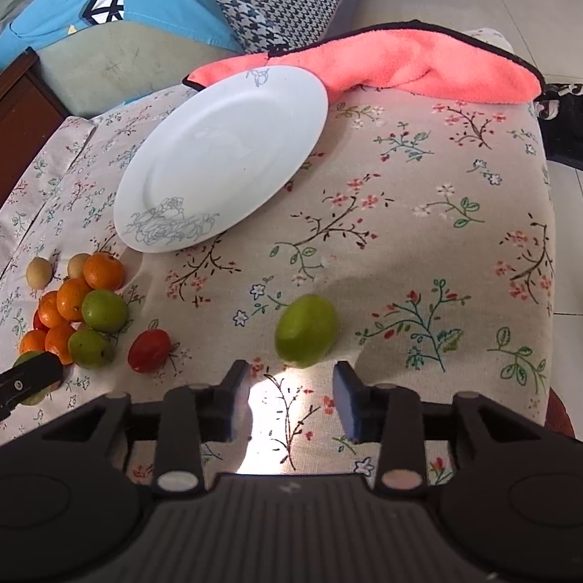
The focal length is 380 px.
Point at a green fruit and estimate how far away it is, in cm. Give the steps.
Location: (307, 329)
Edge pixels: (286, 363), (326, 300)
Apparent size = sqrt((326 - 286)^2 + (363 - 300)^2) = 75 px
Real size: about 3.5 cm
Distance = focal length * real size / apparent size = 380 * 3.5 / 75 = 17.7 cm
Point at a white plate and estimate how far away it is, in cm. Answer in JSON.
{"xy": [233, 145], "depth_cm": 29.3}
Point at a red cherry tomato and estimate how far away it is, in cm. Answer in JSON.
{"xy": [147, 352], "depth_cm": 20.8}
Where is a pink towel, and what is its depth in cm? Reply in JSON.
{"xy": [417, 57], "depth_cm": 23.5}
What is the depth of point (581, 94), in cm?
47.9
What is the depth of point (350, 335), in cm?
18.7
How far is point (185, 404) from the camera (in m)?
0.084
